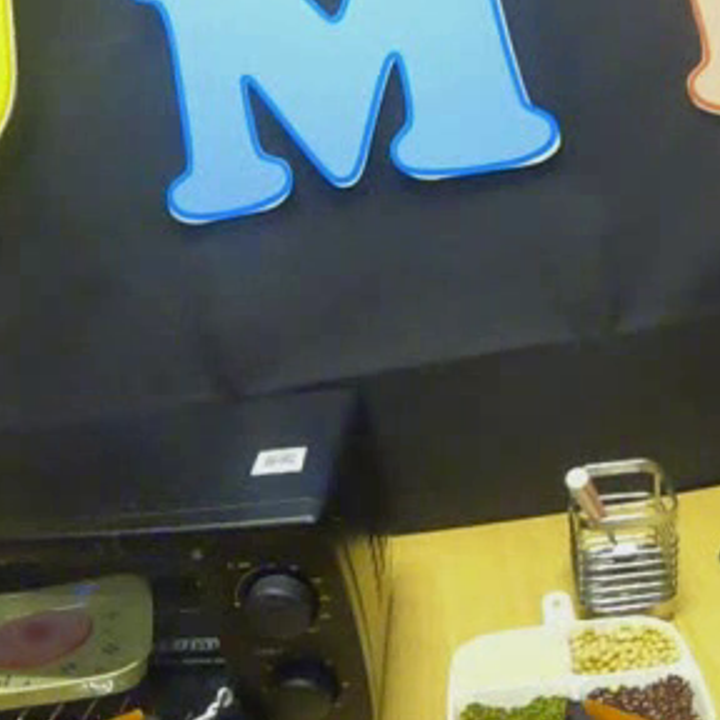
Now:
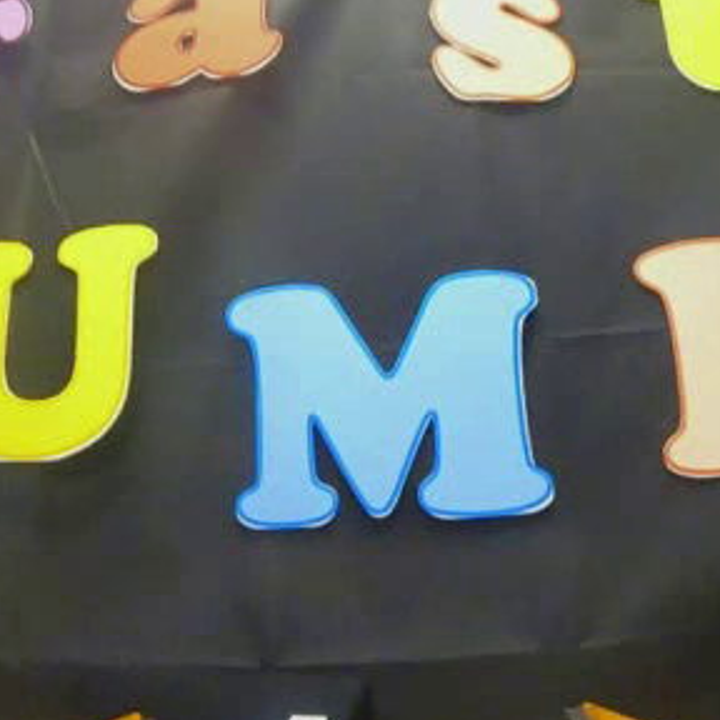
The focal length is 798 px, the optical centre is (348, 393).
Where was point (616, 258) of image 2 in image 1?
out of view
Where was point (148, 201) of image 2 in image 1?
out of view
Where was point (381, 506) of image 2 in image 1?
[346, 172]
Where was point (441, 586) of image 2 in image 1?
[435, 266]
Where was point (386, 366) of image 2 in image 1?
[329, 10]
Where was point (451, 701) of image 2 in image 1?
[470, 410]
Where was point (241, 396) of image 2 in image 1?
[156, 71]
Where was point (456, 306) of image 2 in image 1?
out of view
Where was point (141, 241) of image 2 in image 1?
out of view
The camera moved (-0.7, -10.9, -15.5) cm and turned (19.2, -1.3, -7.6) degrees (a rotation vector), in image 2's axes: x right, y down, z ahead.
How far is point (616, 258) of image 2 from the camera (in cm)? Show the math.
In image 1: out of view, so can't triangulate
Depth by eye ≈ 83.7 cm
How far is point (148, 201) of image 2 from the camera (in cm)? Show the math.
In image 1: out of view, so can't triangulate
Depth by eye ≈ 89.4 cm
